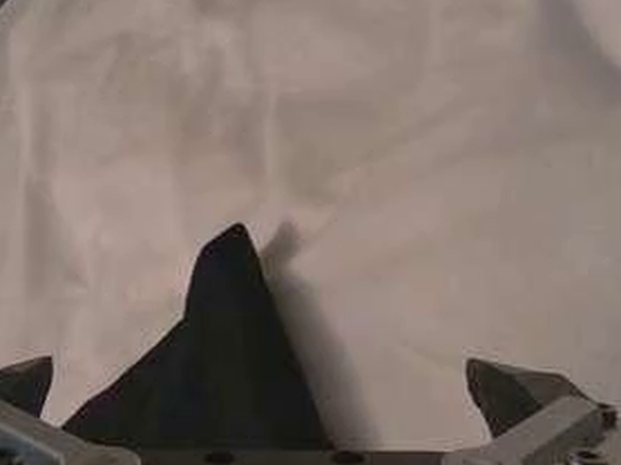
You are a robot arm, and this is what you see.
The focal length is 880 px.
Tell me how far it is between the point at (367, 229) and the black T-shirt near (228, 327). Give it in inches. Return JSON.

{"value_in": 2.5}

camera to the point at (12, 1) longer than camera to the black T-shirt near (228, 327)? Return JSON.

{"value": true}

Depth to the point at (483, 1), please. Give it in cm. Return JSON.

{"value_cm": 37.8}

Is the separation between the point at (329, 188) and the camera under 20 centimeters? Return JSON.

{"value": false}

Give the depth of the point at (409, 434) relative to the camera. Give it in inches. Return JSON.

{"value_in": 10.7}

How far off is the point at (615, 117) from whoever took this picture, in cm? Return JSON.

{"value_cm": 28.4}

